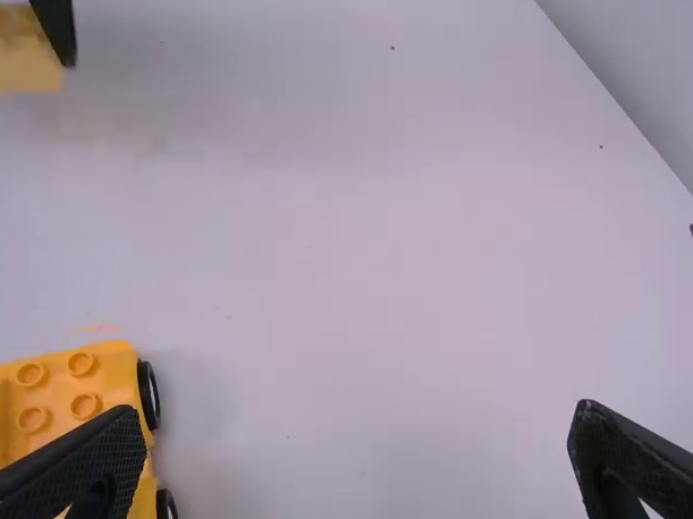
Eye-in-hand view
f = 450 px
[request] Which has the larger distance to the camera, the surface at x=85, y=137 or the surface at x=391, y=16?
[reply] surface at x=391, y=16
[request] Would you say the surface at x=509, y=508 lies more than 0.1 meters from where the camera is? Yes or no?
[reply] Yes.
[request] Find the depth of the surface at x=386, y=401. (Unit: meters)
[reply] 0.202
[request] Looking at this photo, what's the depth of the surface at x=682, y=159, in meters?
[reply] 0.350
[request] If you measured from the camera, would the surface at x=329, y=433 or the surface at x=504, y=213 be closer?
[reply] surface at x=329, y=433
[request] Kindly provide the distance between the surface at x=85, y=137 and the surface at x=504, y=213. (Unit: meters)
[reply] 0.244
